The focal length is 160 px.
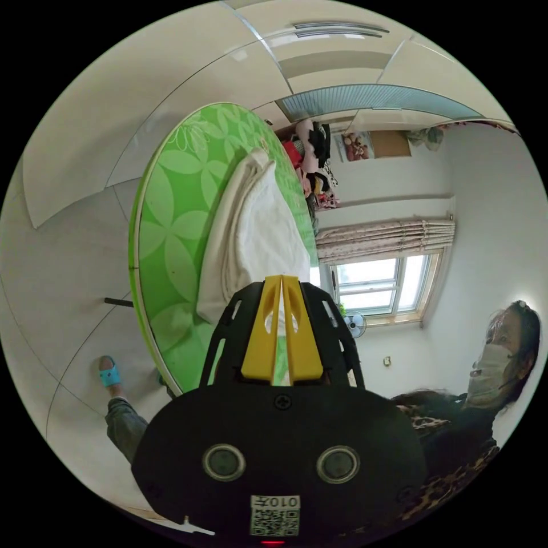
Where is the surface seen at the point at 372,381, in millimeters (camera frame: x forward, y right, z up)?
(2378, 1865, -1944)

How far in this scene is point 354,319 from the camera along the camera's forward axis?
8.854 ft

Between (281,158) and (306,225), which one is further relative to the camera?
(306,225)

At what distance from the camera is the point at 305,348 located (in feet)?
0.232

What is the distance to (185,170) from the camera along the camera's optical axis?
0.136m

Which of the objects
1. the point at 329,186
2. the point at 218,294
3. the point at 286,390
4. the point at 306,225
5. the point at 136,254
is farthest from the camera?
the point at 329,186

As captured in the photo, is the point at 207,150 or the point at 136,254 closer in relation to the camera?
the point at 136,254

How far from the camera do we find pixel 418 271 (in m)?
2.320

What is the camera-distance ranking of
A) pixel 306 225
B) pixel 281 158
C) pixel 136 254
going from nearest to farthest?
pixel 136 254, pixel 281 158, pixel 306 225

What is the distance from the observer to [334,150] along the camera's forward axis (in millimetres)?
1524

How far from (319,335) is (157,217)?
0.153 metres

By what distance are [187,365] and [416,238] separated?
265.2cm

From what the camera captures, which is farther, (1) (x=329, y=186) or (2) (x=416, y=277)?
(2) (x=416, y=277)

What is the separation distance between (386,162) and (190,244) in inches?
97.59

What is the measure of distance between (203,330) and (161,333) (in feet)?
0.157

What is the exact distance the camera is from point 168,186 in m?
0.119

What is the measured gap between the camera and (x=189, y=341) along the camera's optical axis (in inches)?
5.20

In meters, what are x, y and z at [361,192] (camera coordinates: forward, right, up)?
(1.781, 1.153, 1.166)

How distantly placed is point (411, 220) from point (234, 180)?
2523 millimetres

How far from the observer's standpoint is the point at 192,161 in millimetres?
143

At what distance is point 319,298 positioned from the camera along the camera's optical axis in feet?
0.327

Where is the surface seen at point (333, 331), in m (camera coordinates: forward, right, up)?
(0.078, 0.030, -0.027)

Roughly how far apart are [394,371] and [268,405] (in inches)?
144.84
